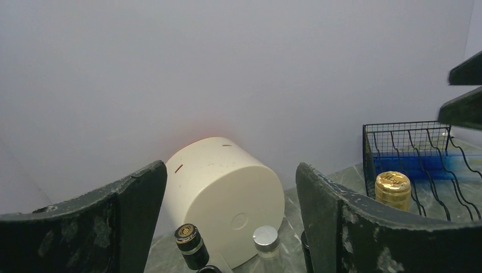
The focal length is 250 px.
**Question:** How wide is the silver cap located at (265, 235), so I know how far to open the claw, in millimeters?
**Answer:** 30 mm

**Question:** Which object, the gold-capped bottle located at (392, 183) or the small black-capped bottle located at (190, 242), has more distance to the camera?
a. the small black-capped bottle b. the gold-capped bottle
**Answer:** a. the small black-capped bottle

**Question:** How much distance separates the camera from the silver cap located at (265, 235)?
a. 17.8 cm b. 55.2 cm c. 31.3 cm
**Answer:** c. 31.3 cm

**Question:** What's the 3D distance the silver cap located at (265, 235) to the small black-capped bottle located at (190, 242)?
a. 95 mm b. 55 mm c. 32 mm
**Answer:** a. 95 mm

